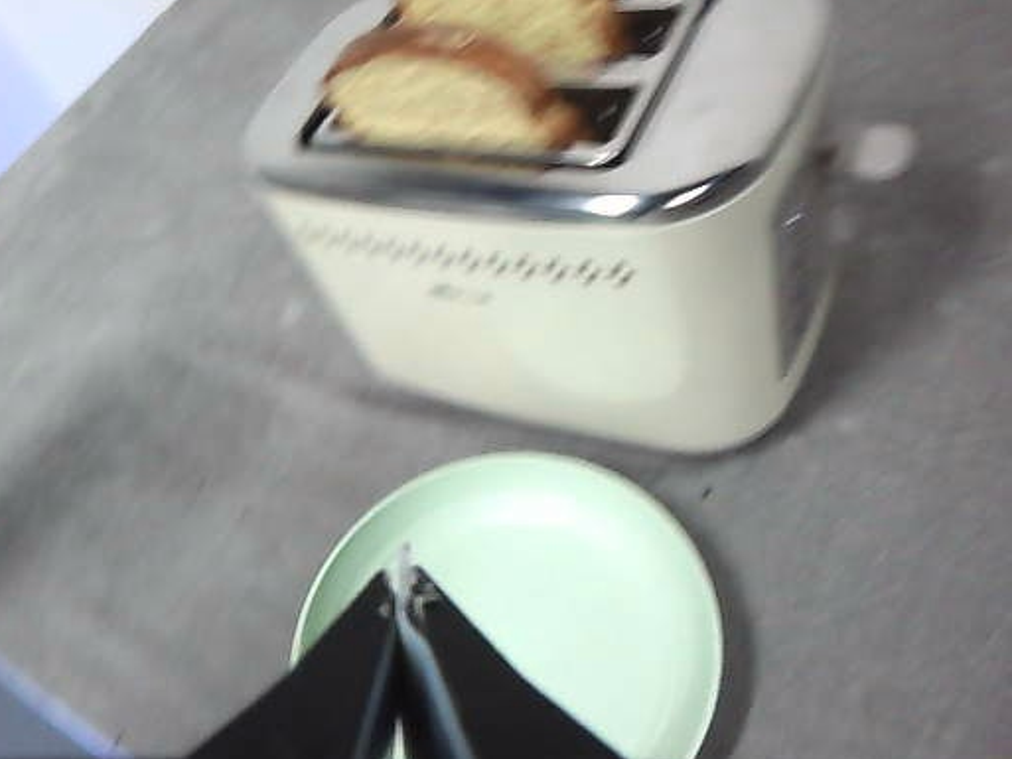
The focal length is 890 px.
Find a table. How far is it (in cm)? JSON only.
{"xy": [93, 367], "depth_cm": 66.7}
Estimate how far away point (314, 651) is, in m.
0.102
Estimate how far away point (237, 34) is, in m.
0.904
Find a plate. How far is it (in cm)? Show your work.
Position in the image: (582, 604)
Endpoints: (346, 535), (723, 645)
Span in pixels = √((723 − 346)² + (645 − 535)²) = 393 px
True span ≈ 19.1 cm
Depth = focal length × true span ÷ span in pixels = 890 × 19.1 ÷ 393 = 43.3 cm
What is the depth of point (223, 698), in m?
0.465
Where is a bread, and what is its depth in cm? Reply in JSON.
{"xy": [448, 91], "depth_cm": 34.9}
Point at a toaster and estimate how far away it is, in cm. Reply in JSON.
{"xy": [582, 308], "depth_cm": 36.9}
